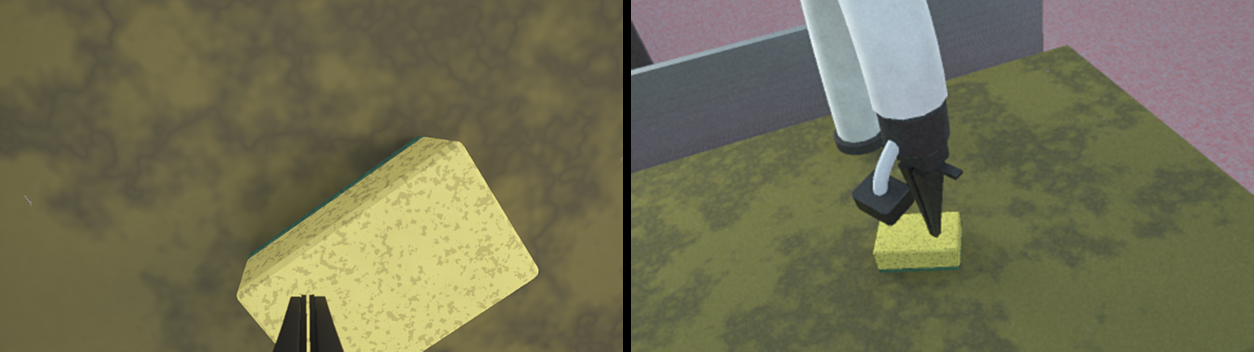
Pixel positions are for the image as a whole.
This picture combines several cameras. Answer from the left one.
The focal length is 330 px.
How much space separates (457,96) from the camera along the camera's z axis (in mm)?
153

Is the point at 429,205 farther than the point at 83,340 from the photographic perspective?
No

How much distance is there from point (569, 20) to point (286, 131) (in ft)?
0.456

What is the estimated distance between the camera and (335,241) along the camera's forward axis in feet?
0.399

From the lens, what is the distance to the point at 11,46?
0.453 ft

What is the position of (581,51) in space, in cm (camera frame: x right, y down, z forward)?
(12.6, -5.8, 15.3)

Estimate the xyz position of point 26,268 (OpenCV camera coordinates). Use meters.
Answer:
(-0.135, 0.044, 0.155)

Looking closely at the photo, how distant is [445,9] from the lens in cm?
14.6

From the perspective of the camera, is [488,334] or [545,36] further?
[488,334]

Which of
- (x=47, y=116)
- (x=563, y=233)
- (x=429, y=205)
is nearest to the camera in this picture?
(x=429, y=205)

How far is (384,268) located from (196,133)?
0.100m

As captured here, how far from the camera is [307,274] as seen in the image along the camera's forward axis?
0.123 m

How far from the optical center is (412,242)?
124 mm

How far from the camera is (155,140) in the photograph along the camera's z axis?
148mm

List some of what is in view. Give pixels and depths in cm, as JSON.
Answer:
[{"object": "sponge", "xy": [395, 253], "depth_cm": 12.4}]

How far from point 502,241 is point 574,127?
0.080m

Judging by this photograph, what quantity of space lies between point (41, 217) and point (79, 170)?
2.9 centimetres

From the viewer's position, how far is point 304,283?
0.124m
